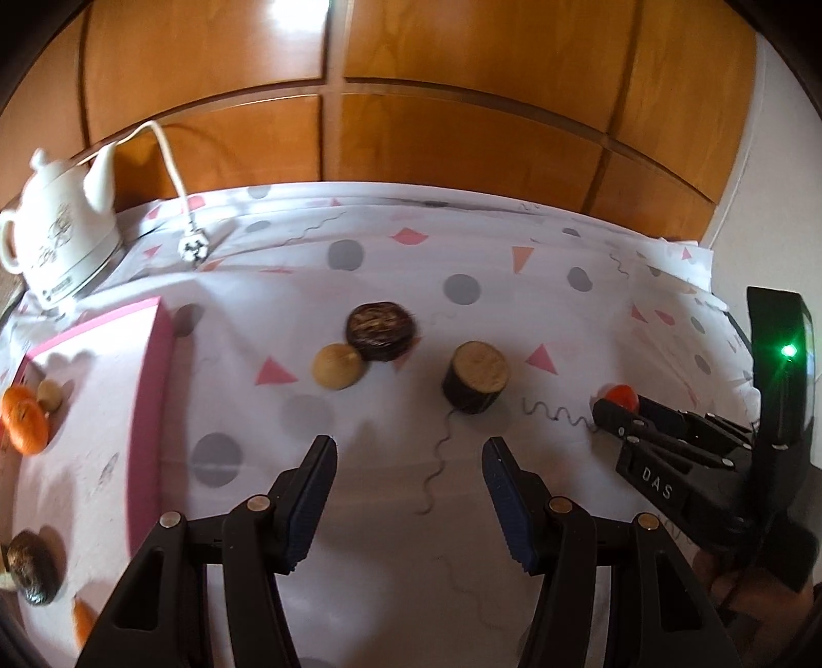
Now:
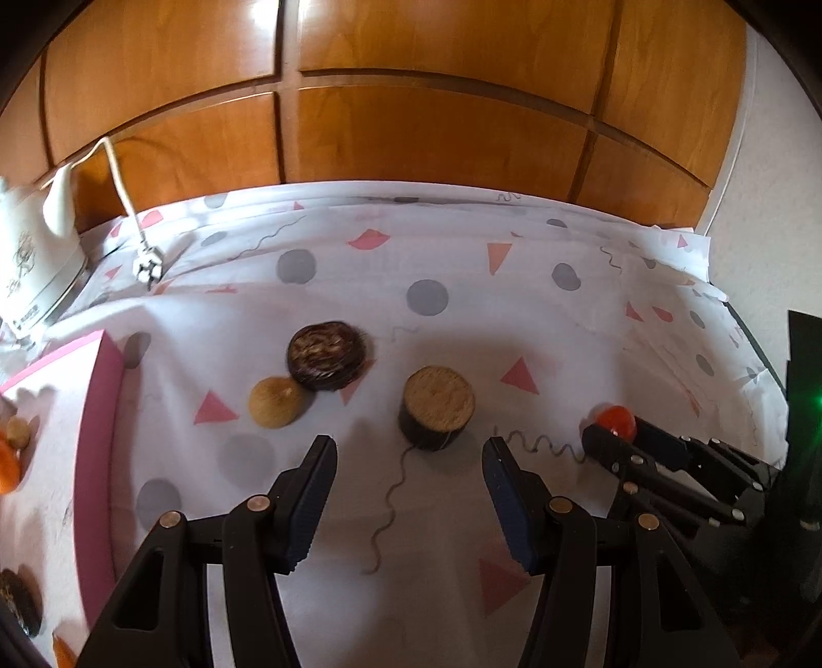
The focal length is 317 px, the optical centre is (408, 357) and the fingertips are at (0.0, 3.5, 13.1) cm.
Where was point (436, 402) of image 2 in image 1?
[479, 369]
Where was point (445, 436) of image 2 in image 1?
[486, 398]
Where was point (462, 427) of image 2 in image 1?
[500, 391]
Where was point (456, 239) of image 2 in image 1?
[486, 241]
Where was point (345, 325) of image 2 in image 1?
[396, 305]
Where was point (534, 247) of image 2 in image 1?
[551, 252]
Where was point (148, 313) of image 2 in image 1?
[201, 286]
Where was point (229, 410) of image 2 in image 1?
[289, 374]
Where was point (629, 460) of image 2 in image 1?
[632, 423]
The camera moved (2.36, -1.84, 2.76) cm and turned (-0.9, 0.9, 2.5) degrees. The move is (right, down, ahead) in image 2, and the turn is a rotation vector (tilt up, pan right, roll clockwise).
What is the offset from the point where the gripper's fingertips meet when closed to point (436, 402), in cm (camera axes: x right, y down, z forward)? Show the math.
Same point in image 1: (479, 369)
Lens distortion: small
With the camera's turn undone = (479, 369) rotated by (0.9, -0.9, -2.5) degrees = (474, 361)
Disparity in y = 361 - 402 = -41 px
Pixels from centre = 361 - 357 = 4 px
Depth = (focal length * move down - pixels from centre * move ahead) / disparity = (317 * (-1.84) - 4 * 2.76) / (-41) = (-583.28 - 11.04) / (-41) = -594.32 / (-41) = 14.5 cm
Right of the camera = (x - centre x) * depth / focal length = (436 - 408) * 14.5 / 317 = 1.3 cm
Down from the camera = (y - centre y) * depth / focal length = (402 - 357) * 14.5 / 317 = 2.1 cm
From the fingertips = (right, down, depth) - fingertips = (1.3, 2.1, 14.5) - (0.0, 3.5, 13.1) = (1.3, -1.4, 1.4) cm
Would closing now pinch that exact spot? no
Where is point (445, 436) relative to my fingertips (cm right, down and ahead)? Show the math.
Same point in image 1: (486, 398)
Lens distortion: small
With the camera's turn undone = (486, 398) rotated by (0.9, -0.9, -2.5) degrees = (482, 389)
Disparity in y = 389 - 436 = -47 px
Pixels from centre = 389 - 357 = 32 px
Depth = (focal length * move down - pixels from centre * move ahead) / disparity = (317 * (-1.84) - 32 * 2.76) / (-47) = (-583.28 - 88.32) / (-47) = -671.6 / (-47) = 14.3 cm
Right of the camera = (x - centre x) * depth / focal length = (445 - 408) * 14.3 / 317 = 1.7 cm
Down from the camera = (y - centre y) * depth / focal length = (436 - 357) * 14.3 / 317 = 3.6 cm
From the fingertips = (right, down, depth) - fingertips = (1.7, 3.6, 14.3) - (0.0, 3.5, 13.1) = (1.7, 0.1, 1.2) cm
Would closing now pinch that exact spot? maybe
